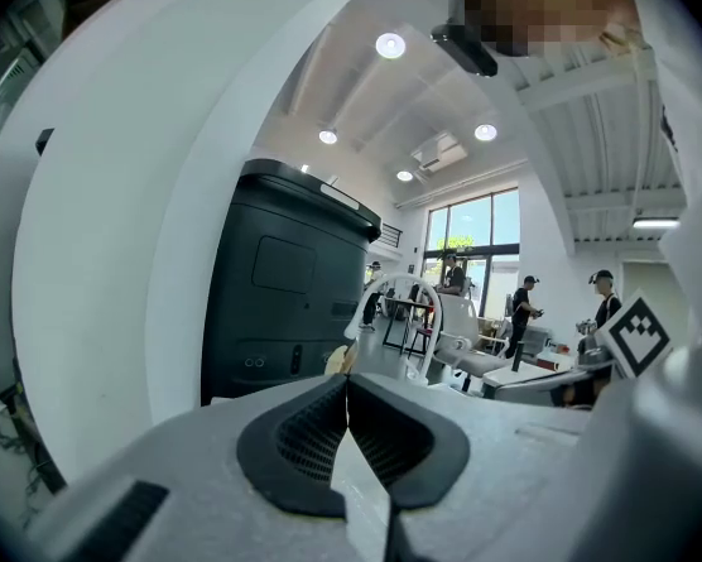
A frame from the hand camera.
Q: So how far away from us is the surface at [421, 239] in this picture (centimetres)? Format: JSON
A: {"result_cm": 604}
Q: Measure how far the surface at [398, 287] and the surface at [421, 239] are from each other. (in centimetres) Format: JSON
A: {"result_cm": 179}
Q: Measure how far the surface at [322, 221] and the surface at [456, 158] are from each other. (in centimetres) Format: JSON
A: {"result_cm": 591}
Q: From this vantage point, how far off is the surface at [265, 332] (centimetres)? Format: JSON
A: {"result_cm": 44}
